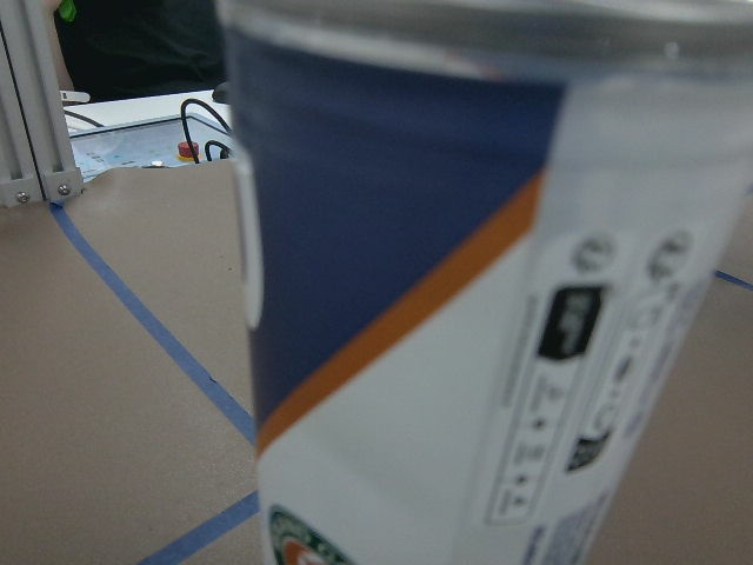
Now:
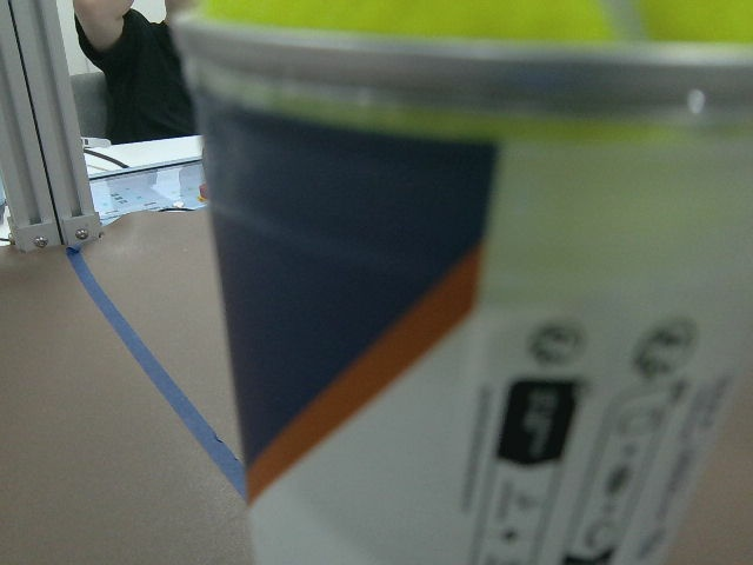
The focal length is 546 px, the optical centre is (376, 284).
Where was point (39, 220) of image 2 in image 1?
[20, 176]
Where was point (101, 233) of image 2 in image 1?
[83, 189]
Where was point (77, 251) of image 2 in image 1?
[60, 206]
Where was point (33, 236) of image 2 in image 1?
[15, 191]
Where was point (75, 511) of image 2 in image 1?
[80, 445]
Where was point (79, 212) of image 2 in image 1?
[60, 168]
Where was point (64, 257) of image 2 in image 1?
[47, 212]
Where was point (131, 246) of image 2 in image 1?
[114, 202]
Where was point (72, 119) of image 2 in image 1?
[50, 73]
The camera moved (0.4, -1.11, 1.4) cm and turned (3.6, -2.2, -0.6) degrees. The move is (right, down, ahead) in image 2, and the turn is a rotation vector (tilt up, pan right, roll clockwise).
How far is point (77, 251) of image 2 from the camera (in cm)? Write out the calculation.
Match in image 1: (60, 206)
Lens distortion: small
Without the rotation = (60, 206) rotated by (-3.6, 2.2, 0.6) degrees = (90, 239)
Disparity in x = 90 − 77 = 13 px
Pixels from centre = 90 − 376 = -286 px
Depth = (focal length × move right − pixels from centre × move ahead) / disparity = (546 × 0.4 − (-286) × 1.4) / 13 = (218.4 − (-400.4)) / 13 = 618.8 / 13 = 47.6 cm
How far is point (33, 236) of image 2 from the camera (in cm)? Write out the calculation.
Match in image 1: (15, 191)
Lens distortion: small
Without the rotation = (15, 191) rotated by (-3.6, 2.2, 0.6) degrees = (48, 224)
Disparity in x = 48 − 33 = 15 px
Pixels from centre = 48 − 376 = -328 px
Depth = (focal length × move right − pixels from centre × move ahead) / disparity = (546 × 0.4 − (-328) × 1.4) / 15 = (218.4 − (-459.2)) / 15 = 677.6 / 15 = 45.2 cm
